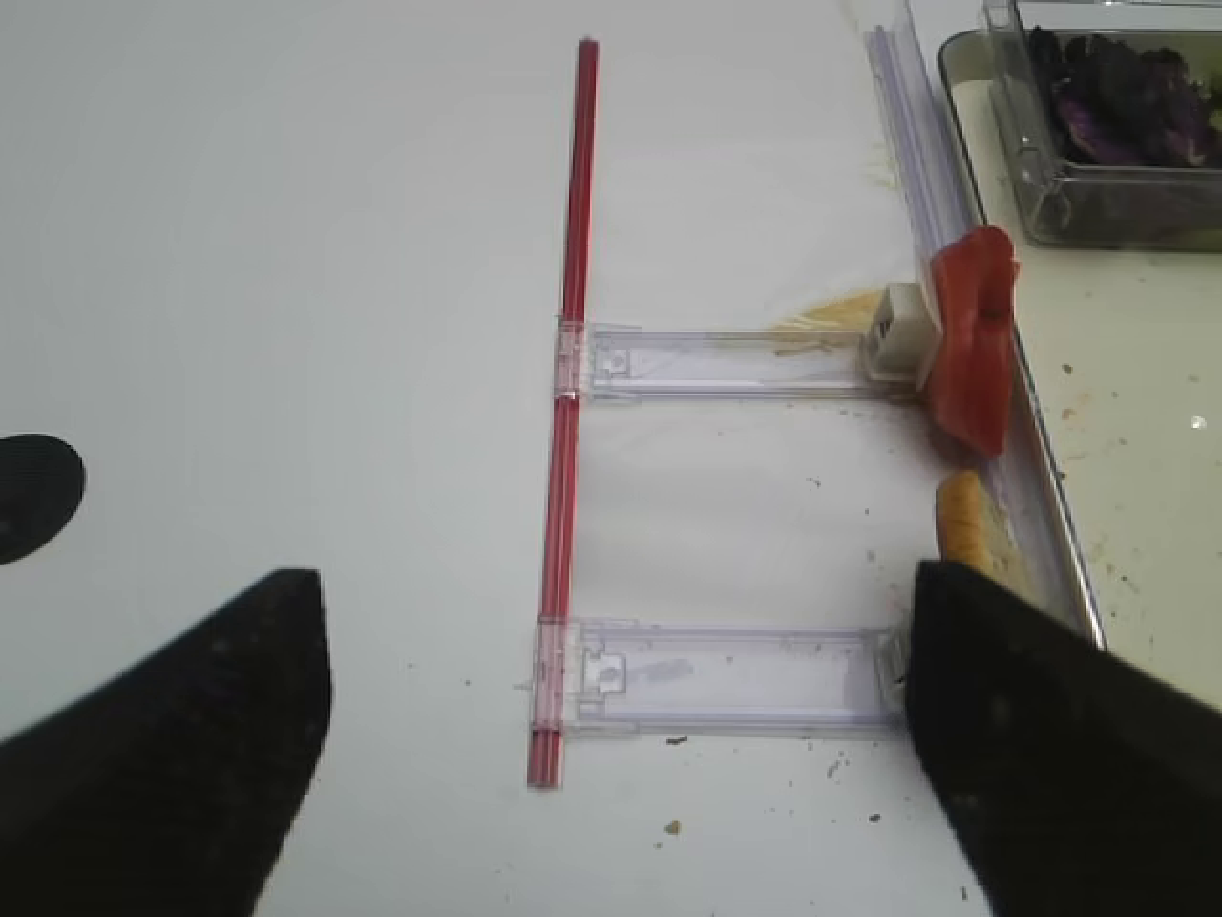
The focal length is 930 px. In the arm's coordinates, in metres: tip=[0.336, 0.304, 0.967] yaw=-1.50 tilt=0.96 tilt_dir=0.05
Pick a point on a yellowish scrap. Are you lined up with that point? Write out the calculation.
Yellowish scrap: at (825, 312)
Spot straight below the gripper: (597, 876)
Error right in the image ≈ 0.103 m
Error up in the image ≈ 0.226 m
Image right, in the arm's axes = (cos(yaw), sin(yaw)) = (cos(-1.50), sin(-1.50)) = (0.071, -0.997)
Image up, in the arm's axes = (-sin(yaw), cos(yaw)) = (0.997, 0.071)
Move = error right * image right + error up * image up = 0.103 * (0.071, -0.997) + 0.226 * (0.997, 0.071) = (0.233, -0.087) m
Target = tip + move = (0.336, 0.304) + (0.233, -0.087) = (0.569, 0.217) m
Distance to move = sqrt(0.233^2 + (-0.087)^2) = 0.249 m
Lined up (within 0.02 m)? 0.249 >= 0.02, so no
